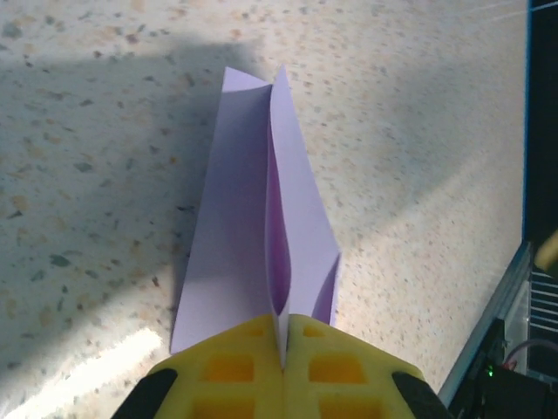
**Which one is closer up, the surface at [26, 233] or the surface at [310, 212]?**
the surface at [26, 233]

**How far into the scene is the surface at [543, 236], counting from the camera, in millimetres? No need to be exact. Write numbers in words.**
five hundred eighty-one millimetres

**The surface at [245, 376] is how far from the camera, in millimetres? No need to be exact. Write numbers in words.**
seventy millimetres

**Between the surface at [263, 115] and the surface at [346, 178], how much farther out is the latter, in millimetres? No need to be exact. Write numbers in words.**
fifty millimetres

